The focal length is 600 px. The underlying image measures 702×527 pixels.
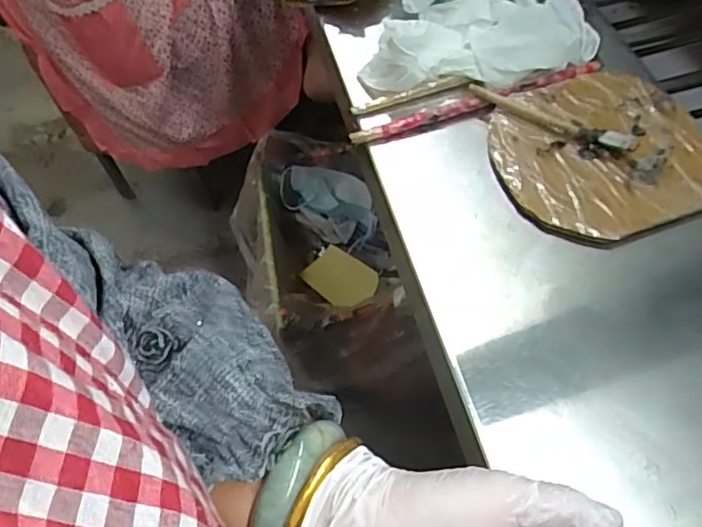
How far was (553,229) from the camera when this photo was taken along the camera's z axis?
16.05 inches

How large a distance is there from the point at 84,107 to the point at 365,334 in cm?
72.2

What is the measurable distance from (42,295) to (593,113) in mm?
418

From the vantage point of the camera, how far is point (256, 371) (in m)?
0.303

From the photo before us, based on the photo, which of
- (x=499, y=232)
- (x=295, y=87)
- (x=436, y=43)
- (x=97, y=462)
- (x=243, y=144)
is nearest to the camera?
(x=97, y=462)

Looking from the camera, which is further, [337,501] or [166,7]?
[166,7]

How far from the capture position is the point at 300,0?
55.5 centimetres

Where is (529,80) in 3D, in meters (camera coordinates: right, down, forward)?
(0.145, -0.148, 0.485)

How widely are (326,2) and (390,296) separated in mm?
367

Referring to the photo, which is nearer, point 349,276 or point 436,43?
point 436,43

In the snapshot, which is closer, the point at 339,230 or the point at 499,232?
the point at 499,232

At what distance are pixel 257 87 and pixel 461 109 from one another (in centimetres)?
64.0

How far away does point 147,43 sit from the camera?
0.968 meters

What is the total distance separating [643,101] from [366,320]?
426 millimetres

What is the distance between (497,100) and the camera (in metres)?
0.473

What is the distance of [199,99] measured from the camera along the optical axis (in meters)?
1.070

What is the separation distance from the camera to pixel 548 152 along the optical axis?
443mm

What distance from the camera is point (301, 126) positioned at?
3.639 feet

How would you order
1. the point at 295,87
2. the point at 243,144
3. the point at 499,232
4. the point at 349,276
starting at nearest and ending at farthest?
the point at 499,232 < the point at 349,276 < the point at 295,87 < the point at 243,144

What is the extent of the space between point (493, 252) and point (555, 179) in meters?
0.076

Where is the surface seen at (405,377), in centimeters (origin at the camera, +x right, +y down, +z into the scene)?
(8.0, 16.7, 87.9)

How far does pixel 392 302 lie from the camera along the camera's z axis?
0.772 meters

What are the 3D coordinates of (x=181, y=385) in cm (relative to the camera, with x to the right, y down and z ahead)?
(-8.0, 5.8, 28.3)
